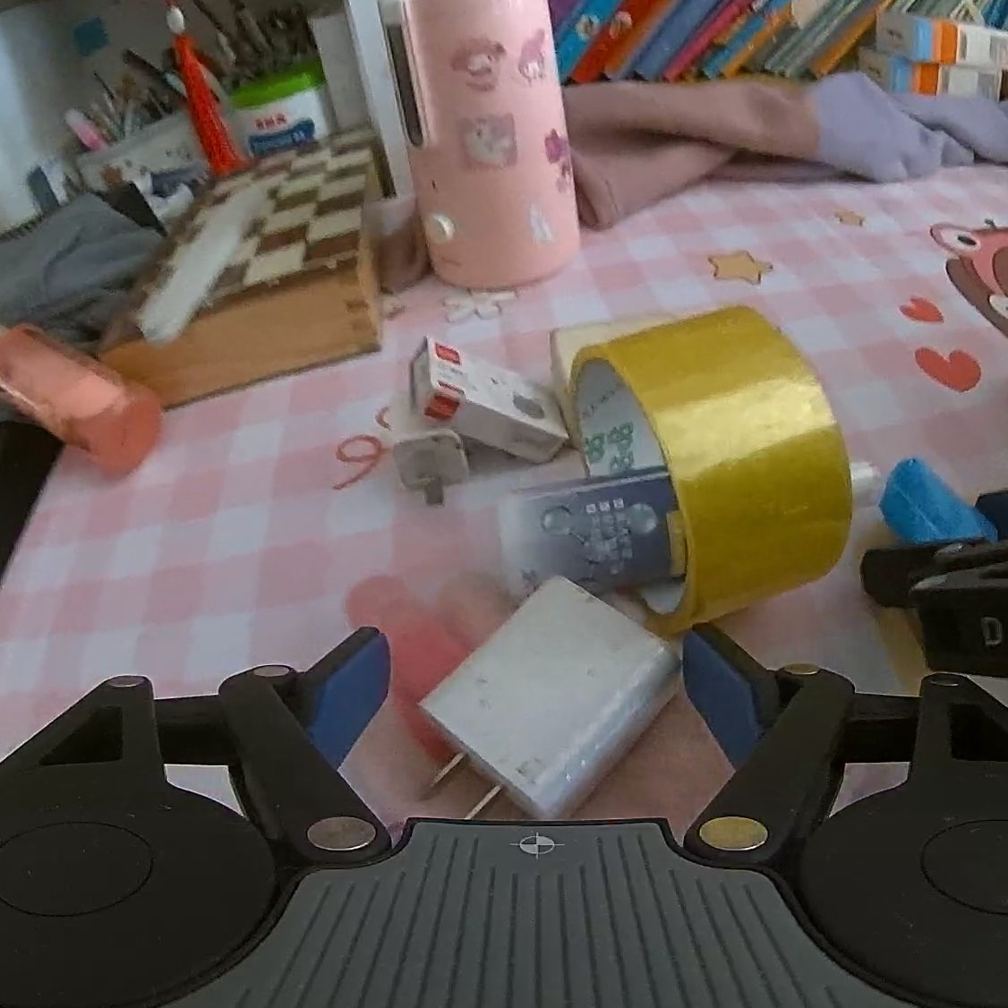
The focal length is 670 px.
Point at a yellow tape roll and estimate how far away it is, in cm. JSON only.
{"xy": [713, 397], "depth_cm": 13.9}
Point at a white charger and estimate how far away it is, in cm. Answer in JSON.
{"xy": [569, 680], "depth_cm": 14.9}
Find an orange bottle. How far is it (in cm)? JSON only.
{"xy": [101, 414], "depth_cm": 24.9}
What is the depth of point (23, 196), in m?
0.471
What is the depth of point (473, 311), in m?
0.327
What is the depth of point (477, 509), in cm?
23.5
